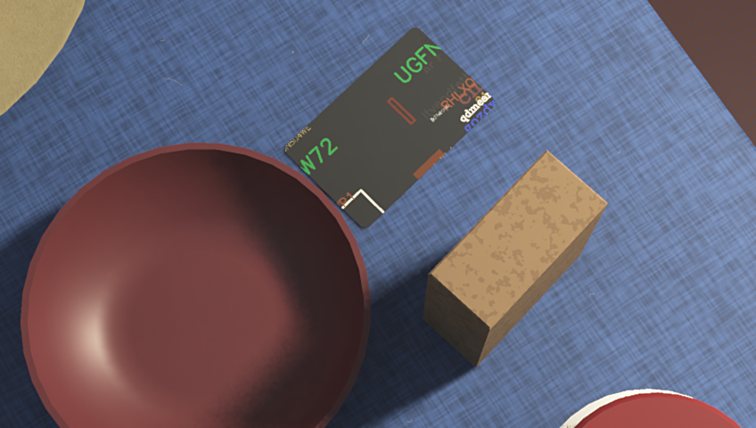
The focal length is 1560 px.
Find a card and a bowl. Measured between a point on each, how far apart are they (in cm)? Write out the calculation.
Card: pixel (390, 127), depth ~ 71.4 cm
Bowl: pixel (196, 297), depth ~ 69.2 cm
Gap across the image ~ 11.5 cm
Depth gap = 71.4 - 69.2 = 2.2 cm
Total distance = sqrt(gap across the image**2 + depth gap**2) = sqrt(11.5**2 + 2.2**2) = 11.7 cm
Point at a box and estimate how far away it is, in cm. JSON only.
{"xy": [511, 258], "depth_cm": 60.3}
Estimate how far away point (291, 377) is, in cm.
67.9
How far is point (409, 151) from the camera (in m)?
0.711
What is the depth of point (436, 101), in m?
0.717
